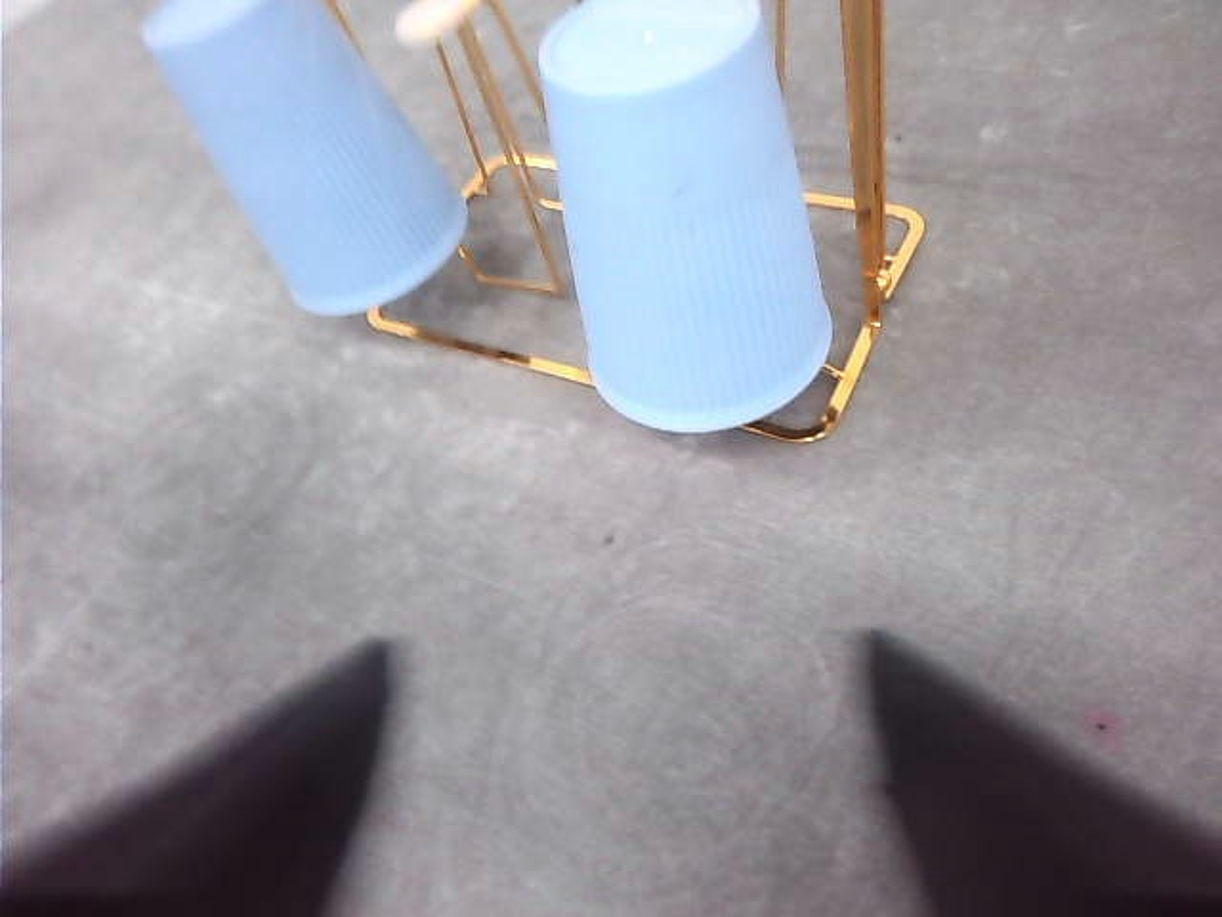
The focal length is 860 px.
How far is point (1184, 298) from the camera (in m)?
0.31
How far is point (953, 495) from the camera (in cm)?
28.7
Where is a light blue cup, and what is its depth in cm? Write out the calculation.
Pixel: (358, 214)
Edge pixels: (227, 181), (383, 88)
Size in pixels = √((383 − 227)² + (181 − 88)²) = 182 px
Actual size ≈ 6.6 cm
Distance from the camera = focal length × actual size ÷ size in pixels = 860 × 6.6 ÷ 182 = 31.2 cm
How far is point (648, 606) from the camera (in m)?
0.29
